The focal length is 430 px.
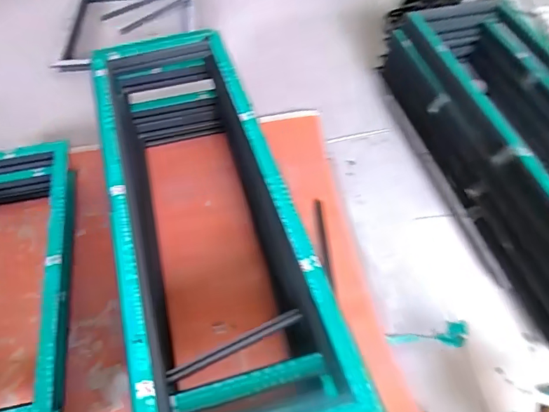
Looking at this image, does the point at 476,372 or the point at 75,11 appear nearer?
the point at 476,372

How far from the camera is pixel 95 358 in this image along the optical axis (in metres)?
1.272

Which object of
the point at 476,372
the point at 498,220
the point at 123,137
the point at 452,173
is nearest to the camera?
the point at 476,372

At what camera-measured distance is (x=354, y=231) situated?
1.579 metres

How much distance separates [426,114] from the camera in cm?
168.7

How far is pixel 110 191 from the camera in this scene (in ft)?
3.844

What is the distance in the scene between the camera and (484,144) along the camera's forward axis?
1.458 metres

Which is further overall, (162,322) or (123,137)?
(123,137)

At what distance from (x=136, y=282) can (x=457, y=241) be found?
110.4 cm

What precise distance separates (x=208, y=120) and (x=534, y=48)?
1.275m

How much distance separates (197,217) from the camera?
1657mm

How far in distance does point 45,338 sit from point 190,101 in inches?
40.15

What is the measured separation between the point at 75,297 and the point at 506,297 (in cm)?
146.2

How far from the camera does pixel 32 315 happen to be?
137.6 cm

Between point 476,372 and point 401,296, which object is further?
point 401,296

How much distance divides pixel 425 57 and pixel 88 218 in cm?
143.9

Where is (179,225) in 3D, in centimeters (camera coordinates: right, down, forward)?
(-37.2, 7.7, 166.1)

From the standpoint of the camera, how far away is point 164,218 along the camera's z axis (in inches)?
66.04

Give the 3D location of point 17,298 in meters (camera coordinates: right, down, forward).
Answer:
(-0.867, 0.312, 1.403)

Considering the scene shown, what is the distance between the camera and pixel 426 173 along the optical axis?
5.409ft

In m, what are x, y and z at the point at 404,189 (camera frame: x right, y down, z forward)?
(0.487, -0.061, 1.652)

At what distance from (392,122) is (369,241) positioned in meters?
0.560

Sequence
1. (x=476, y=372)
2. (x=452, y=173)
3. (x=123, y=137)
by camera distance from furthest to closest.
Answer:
(x=123, y=137)
(x=452, y=173)
(x=476, y=372)
